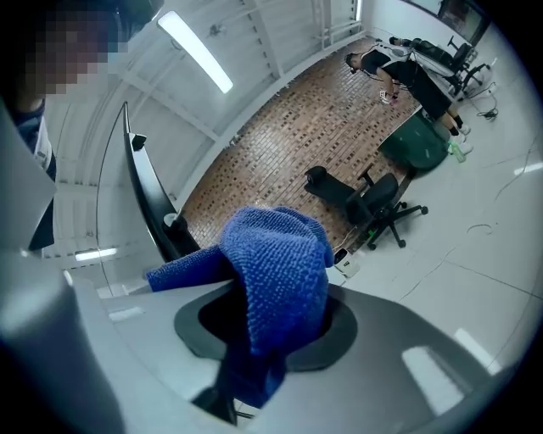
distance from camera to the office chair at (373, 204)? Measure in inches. 31.9in
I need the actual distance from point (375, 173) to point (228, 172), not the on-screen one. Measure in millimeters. 1874mm
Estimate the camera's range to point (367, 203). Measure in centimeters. 87.0cm
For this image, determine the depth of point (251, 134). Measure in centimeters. 160.6cm
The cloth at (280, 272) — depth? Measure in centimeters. 6.2cm
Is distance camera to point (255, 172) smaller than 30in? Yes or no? no
